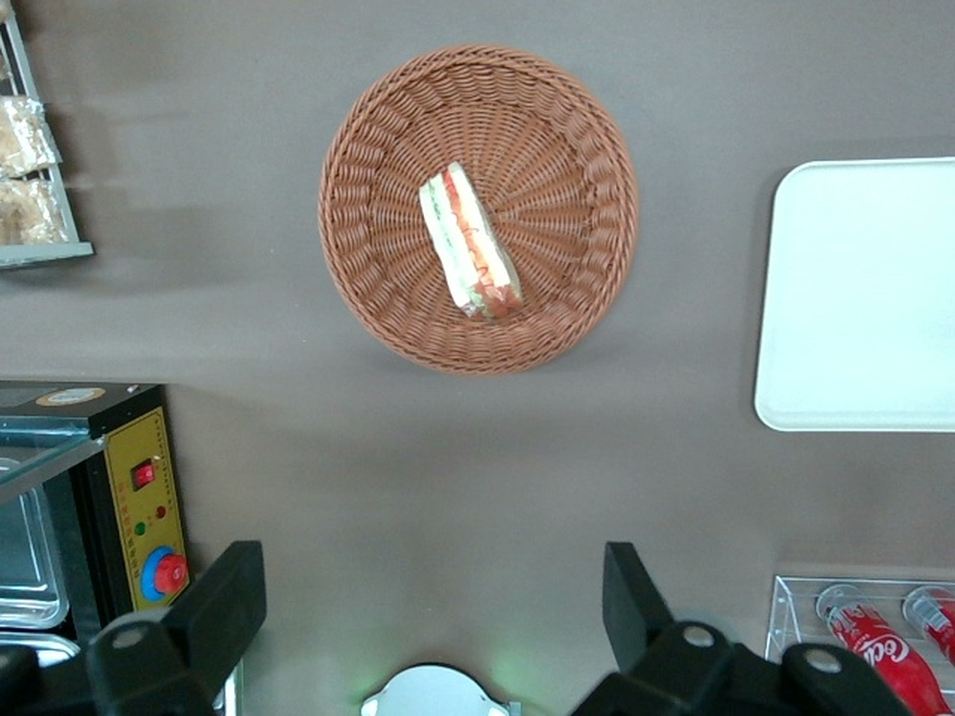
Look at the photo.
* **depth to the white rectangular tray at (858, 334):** 57 centimeters
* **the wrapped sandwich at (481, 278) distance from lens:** 47 centimeters
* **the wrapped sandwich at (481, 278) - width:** 5 centimeters
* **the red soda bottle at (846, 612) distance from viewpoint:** 62 centimeters
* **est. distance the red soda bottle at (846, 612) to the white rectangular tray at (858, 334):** 30 centimeters
